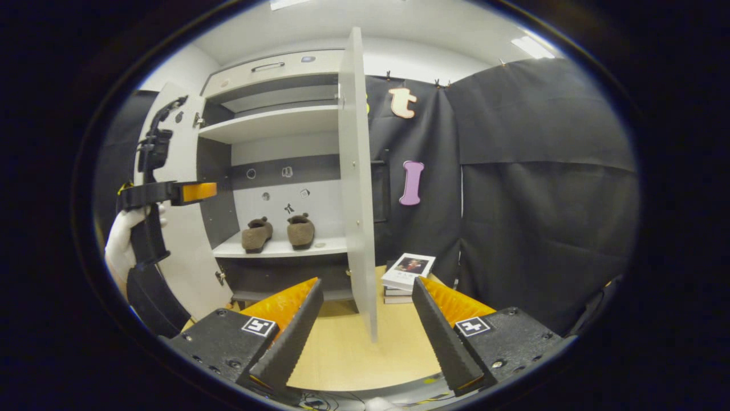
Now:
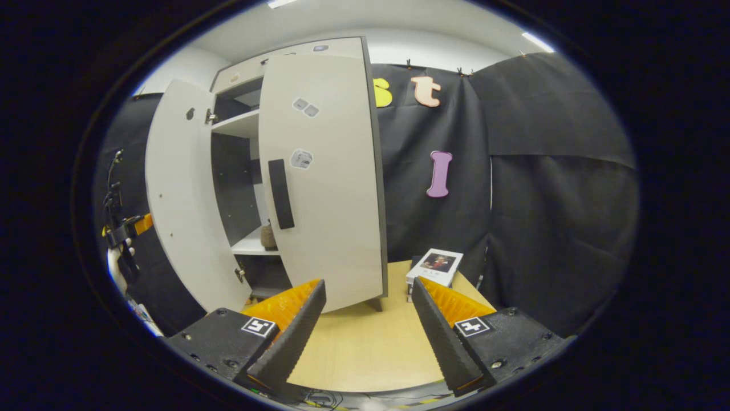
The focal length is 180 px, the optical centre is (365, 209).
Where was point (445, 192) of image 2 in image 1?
[417, 200]
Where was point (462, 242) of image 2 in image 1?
[434, 247]
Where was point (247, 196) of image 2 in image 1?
[227, 201]
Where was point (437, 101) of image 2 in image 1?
[412, 113]
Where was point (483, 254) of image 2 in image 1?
[457, 258]
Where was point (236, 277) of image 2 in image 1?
[217, 280]
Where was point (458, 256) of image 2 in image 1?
[431, 259]
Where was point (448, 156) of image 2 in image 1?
[420, 166]
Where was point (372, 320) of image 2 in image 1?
[351, 321]
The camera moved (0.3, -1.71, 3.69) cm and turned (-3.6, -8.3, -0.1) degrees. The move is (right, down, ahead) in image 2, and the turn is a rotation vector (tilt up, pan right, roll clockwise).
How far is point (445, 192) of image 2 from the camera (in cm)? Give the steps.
Same point in image 1: (417, 200)
Lens distortion: small
Corrected for the turn = (417, 200) rotated by (3.6, 8.3, 0.1) degrees = (447, 188)
Shift in y = 188 - 192 = -4 px, too small to triangulate
Depth: about 97.3 cm
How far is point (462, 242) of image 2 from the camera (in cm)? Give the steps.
Same point in image 1: (434, 247)
Lens distortion: too large to triangulate
Depth: about 105.2 cm
